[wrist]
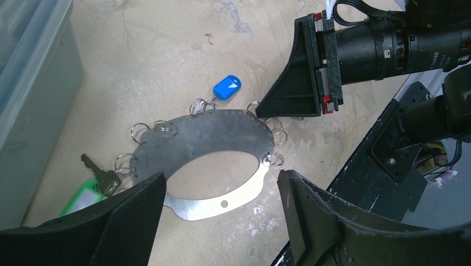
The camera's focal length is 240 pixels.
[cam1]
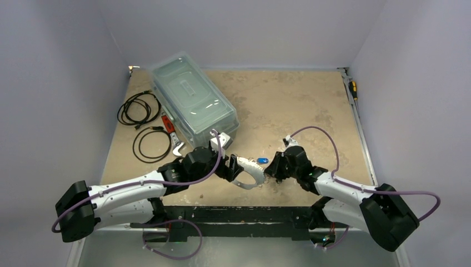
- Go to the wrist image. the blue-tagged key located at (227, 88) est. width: 0.9 inches
